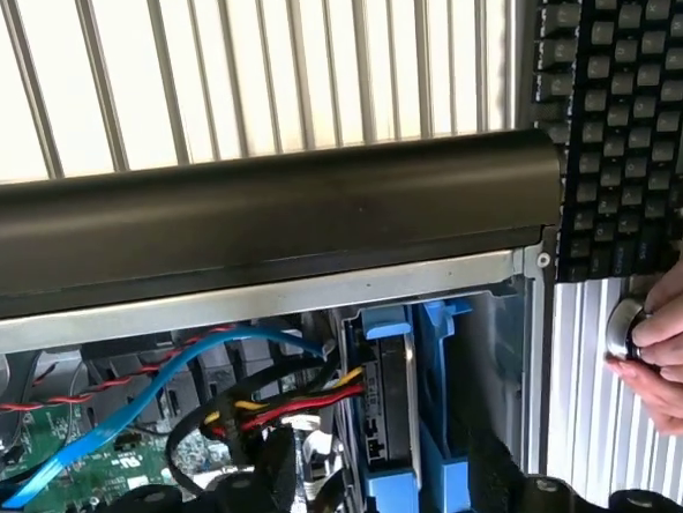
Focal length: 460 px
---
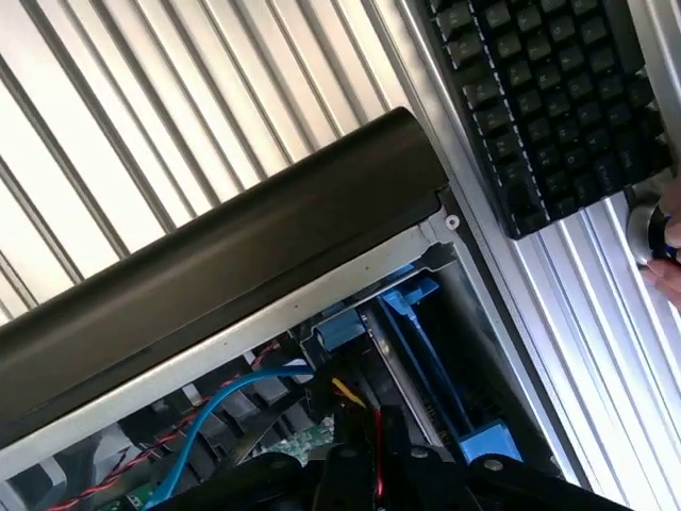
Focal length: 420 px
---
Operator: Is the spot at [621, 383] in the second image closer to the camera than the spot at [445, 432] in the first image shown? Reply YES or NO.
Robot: NO.
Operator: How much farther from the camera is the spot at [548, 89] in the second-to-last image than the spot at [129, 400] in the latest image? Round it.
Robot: 13 cm.
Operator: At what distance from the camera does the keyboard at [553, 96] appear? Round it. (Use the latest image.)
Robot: 28 cm.
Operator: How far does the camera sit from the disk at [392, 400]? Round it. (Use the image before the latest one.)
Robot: 18 cm.
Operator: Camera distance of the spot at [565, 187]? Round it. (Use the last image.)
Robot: 29 cm.
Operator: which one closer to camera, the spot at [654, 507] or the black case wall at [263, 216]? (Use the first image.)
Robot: The spot at [654, 507].
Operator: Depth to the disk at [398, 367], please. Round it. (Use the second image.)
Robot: 18 cm.
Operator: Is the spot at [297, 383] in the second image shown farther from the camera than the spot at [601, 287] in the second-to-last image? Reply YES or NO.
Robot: NO.
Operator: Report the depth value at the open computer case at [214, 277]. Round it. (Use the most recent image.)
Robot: 14 cm.
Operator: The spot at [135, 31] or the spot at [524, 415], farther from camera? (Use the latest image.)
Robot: The spot at [135, 31].
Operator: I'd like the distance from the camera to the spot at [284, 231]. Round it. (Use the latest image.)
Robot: 14 cm.
